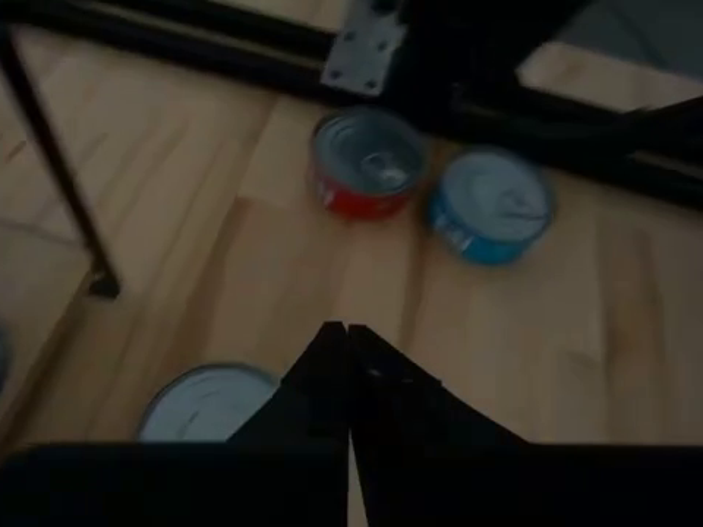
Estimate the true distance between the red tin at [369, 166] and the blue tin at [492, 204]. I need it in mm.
Somewhere around 90 millimetres.

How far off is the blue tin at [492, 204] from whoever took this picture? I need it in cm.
The depth is 34.1 centimetres.

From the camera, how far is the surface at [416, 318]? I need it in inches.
Its depth is about 12.6 inches.

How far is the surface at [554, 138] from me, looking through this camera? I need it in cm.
Its depth is about 39.8 centimetres.

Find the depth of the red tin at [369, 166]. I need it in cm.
It's 34.0 centimetres away.

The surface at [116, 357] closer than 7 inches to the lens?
Nope

